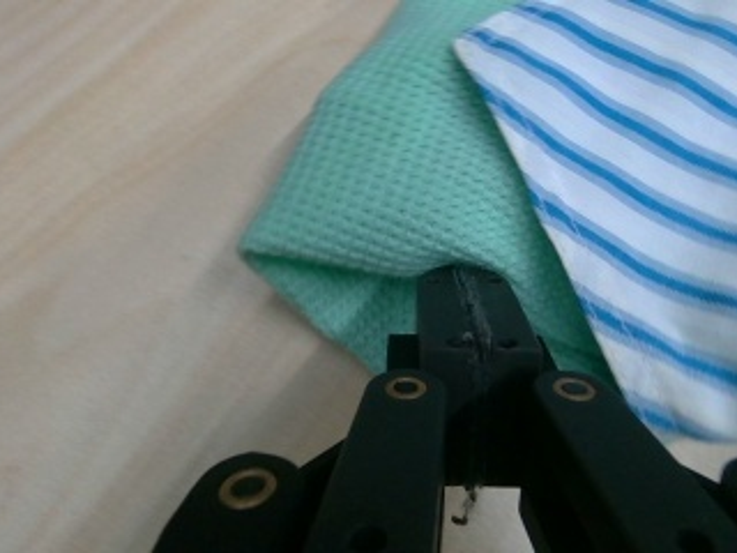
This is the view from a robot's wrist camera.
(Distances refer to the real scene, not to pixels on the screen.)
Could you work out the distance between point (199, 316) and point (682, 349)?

10.2 centimeters

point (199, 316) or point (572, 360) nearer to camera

point (572, 360)

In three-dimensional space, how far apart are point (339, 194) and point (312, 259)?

1.3 centimeters

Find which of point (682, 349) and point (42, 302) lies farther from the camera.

point (42, 302)

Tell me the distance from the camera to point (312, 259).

9.4 centimeters

